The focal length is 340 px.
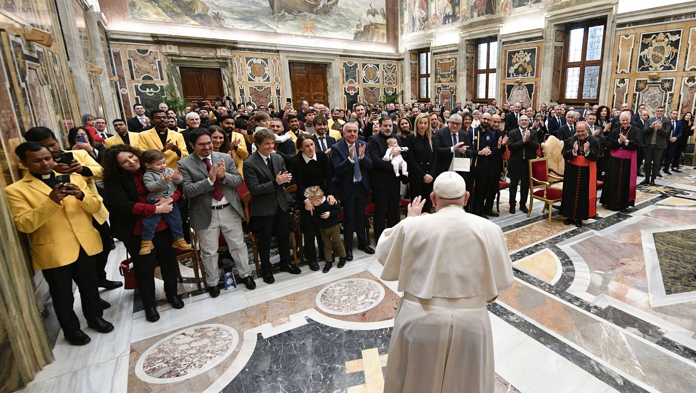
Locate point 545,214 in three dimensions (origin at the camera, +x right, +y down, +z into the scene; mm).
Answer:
(3643, 328, 6273)

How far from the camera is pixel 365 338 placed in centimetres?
307

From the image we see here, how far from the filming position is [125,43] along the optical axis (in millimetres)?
11438

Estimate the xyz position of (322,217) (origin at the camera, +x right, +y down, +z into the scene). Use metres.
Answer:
(-0.32, 0.26, 4.23)

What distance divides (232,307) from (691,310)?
465 cm

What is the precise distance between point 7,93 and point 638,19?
1397cm

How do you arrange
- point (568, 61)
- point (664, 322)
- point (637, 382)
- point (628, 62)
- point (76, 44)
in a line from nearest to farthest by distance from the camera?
point (637, 382) → point (664, 322) → point (76, 44) → point (628, 62) → point (568, 61)

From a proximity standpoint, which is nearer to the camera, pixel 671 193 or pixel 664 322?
pixel 664 322

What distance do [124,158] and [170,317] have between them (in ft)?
5.51

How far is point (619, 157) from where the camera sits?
6.24 m

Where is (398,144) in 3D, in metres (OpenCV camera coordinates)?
(0.71, -0.73, 4.79)

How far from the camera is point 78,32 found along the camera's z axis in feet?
21.4

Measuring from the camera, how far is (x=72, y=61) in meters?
6.14

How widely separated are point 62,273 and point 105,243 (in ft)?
2.18

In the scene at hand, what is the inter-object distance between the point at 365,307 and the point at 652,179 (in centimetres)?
841

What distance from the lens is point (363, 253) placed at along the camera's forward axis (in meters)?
4.89

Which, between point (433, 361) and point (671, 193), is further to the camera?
point (671, 193)

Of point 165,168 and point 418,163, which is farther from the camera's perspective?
point 418,163

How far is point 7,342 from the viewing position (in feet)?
8.28

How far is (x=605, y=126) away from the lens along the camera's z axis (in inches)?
302

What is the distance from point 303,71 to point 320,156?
42.0 ft

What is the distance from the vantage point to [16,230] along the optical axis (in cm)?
278

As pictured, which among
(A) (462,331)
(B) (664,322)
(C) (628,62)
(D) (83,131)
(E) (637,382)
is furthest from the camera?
(C) (628,62)
